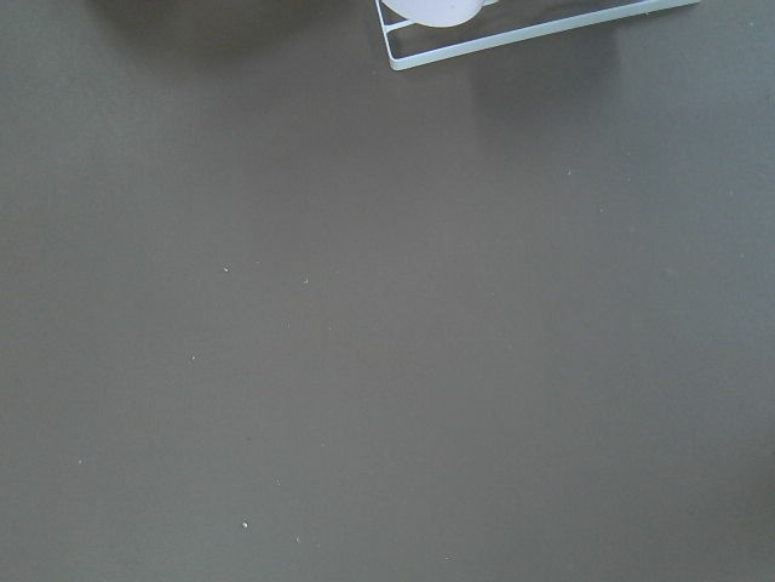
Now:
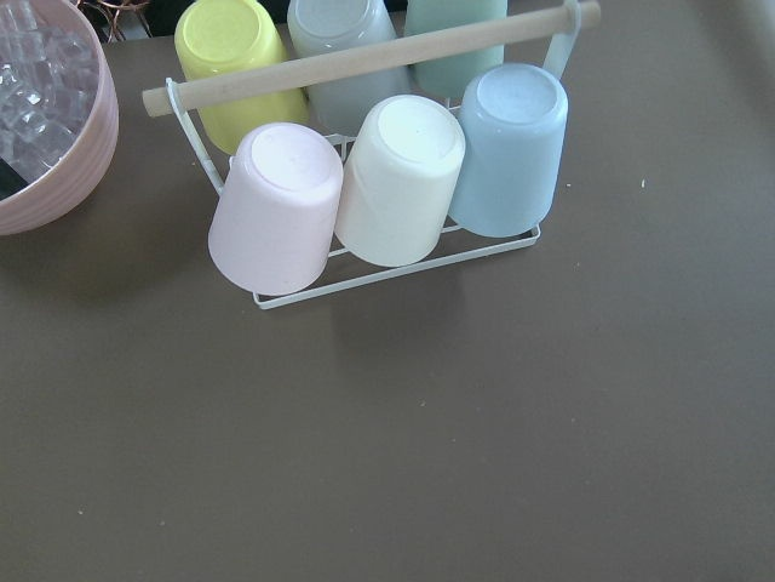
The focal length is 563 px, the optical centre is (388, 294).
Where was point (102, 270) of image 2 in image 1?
[224, 27]
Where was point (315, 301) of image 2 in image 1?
[454, 61]
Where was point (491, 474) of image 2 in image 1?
[637, 245]
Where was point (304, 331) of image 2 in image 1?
[442, 95]
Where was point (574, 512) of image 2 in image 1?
[722, 284]
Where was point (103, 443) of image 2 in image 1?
[241, 204]
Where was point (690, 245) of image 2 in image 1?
out of view
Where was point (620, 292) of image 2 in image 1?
out of view
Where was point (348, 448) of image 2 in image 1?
[489, 215]
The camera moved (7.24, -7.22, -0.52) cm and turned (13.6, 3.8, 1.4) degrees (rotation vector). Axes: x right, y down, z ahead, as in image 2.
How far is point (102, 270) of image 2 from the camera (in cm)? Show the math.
Same point in image 1: (224, 27)
Lens distortion: small
With the camera's turn undone = (224, 27) rotated by (-13.6, -3.8, -1.4) degrees = (192, 177)
Shift in y = 177 - 270 = -93 px
Pixels from centre = 177 - 294 = -117 px
Depth = (focal length * move down - pixels from centre * move ahead) / shift = (563 * (-7.22) - (-117) * (-0.52)) / (-93) = (-4064.86 - 60.84) / (-93) = -4125.7 / (-93) = 44.4 cm
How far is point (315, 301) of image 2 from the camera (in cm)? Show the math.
Same point in image 1: (454, 61)
Lens distortion: small
With the camera's turn undone = (454, 61) rotated by (-13.6, -3.8, -1.4) degrees = (409, 206)
Shift in y = 206 - 301 = -95 px
Pixels from centre = 206 - 294 = -88 px
Depth = (focal length * move down - pixels from centre * move ahead) / shift = (563 * (-7.22) - (-88) * (-0.52)) / (-95) = (-4064.86 - 45.76) / (-95) = -4110.62 / (-95) = 43.3 cm
